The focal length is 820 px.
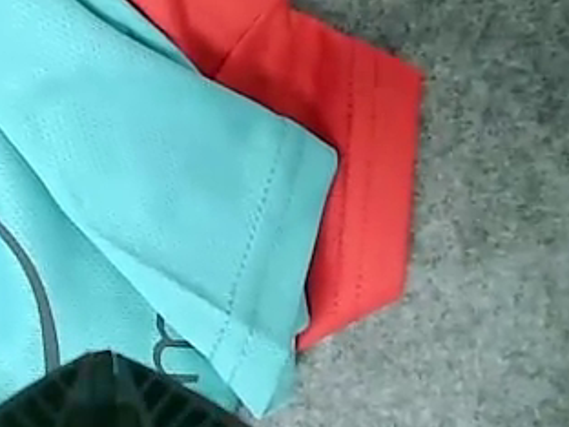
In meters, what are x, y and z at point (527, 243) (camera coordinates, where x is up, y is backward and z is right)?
(-0.008, -0.231, 0.064)

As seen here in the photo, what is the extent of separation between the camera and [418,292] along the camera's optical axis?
0.231 m

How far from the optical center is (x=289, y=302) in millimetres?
198

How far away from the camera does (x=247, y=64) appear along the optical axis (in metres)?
0.202

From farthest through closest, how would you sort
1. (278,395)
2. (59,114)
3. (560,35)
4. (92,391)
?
(560,35), (278,395), (59,114), (92,391)

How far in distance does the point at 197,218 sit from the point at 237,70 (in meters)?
0.038

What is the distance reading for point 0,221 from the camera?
0.602ft

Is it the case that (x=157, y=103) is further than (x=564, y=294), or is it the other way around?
(x=564, y=294)

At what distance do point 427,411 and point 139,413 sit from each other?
0.462 feet

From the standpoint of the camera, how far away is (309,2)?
218mm

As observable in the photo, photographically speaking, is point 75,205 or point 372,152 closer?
point 75,205

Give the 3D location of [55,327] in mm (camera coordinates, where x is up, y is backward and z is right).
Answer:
(-27, -189, -54)

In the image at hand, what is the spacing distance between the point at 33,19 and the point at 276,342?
0.091m

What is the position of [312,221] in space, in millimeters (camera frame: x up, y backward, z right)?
(-2, -206, 7)

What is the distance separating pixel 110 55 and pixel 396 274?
9.2cm

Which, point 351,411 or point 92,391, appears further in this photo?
point 351,411

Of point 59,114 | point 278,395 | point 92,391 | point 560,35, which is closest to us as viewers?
point 92,391

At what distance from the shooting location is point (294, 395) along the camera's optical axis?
0.233 meters

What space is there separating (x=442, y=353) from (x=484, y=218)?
38mm

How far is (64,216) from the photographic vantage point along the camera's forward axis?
0.186m

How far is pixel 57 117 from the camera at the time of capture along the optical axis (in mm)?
176

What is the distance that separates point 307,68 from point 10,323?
9.6 cm

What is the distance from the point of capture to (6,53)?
0.171 meters
